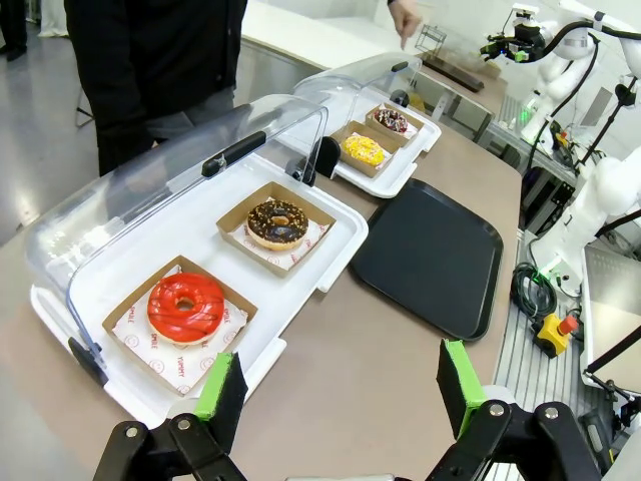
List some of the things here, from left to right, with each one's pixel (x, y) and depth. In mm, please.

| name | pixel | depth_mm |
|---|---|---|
| white tray | [185, 226] | 525 |
| red frosted donut | [186, 308] | 419 |
| cardboard box | [228, 222] | 530 |
| chocolate frosted donut | [274, 224] | 549 |
| clear plastic lid | [284, 131] | 447 |
| yellow frosted donut | [363, 148] | 751 |
| cardboard box | [371, 121] | 869 |
| cardboard box | [387, 142] | 849 |
| white tray | [390, 181] | 744 |
| chocolate frosted donut | [391, 119] | 881 |
| black tray | [423, 250] | 644 |
| black tray | [467, 80] | 1603 |
| cardboard box | [490, 69] | 1967 |

